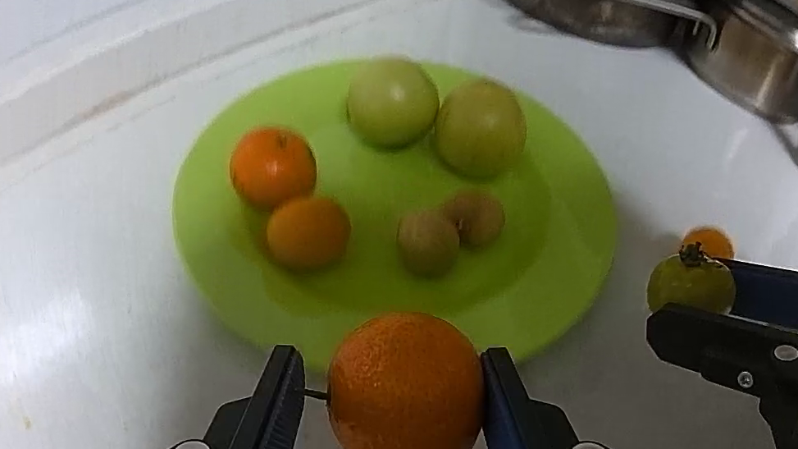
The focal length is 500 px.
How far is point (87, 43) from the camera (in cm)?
28.5
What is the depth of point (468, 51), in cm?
38.4
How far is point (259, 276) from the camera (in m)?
0.211
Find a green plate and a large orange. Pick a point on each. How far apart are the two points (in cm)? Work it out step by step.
Green plate: pixel (516, 295), depth ≈ 21.4 cm
Large orange: pixel (406, 391), depth ≈ 10.1 cm
Difference in the image plane ≈ 5.2 cm
Depth difference = 21.4 − 10.1 = 11.3 cm
Total distance = √(difference in the image plane² + depth difference²) = √(5.2² + 11.3²) = 12.4 cm
